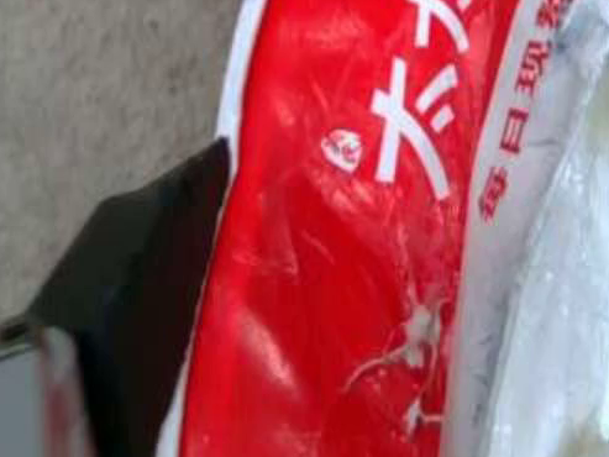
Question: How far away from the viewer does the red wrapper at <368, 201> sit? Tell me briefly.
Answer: About 131 millimeters from the camera.

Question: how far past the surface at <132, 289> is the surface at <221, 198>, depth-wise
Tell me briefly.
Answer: Roughly 45 millimeters.

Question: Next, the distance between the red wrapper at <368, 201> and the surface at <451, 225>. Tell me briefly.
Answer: They're about 18 millimeters apart.

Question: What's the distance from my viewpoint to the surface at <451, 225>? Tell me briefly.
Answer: Around 124 millimeters.

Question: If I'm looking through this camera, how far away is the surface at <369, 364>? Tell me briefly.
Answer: The surface at <369, 364> sits about 129 millimeters away.

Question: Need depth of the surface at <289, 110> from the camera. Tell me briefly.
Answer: Estimated at 137 millimeters.

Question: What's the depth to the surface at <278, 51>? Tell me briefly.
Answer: 138 millimeters, roughly.

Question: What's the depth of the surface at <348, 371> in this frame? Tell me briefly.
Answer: About 131 millimeters.

